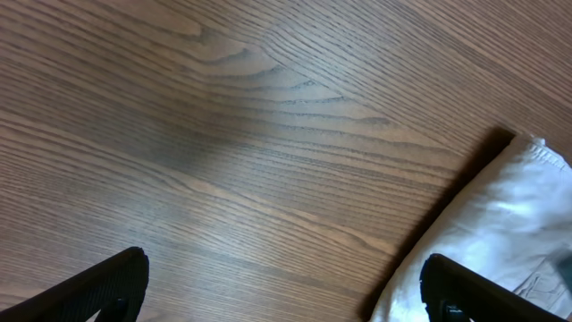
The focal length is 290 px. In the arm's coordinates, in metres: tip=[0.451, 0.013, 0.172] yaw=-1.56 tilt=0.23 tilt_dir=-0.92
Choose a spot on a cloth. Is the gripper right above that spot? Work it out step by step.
Cloth: at (501, 227)
Where the gripper would land: (249, 137)
Gap right in the picture ≈ 0.258 m
Gap up in the picture ≈ -0.098 m
Picture right, in the arm's axes = (cos(yaw), sin(yaw)) = (cos(-1.56), sin(-1.56)) = (0.011, -1.000)
Picture up, in the arm's axes = (-sin(yaw), cos(yaw)) = (1.000, 0.011)
Move = gap right × picture right + gap up × picture up = 0.258 × (0.011, -1.000) + (-0.098) × (1.000, 0.011) = (-0.095, -0.259) m
Target = tip + move = (0.451, 0.013) + (-0.095, -0.259) = (0.356, -0.246) m
Distance to move = √((-0.095)² + (-0.259)²) = 0.276 m
Lined up (within 0.02 m)? 0.276 ≥ 0.02, so no
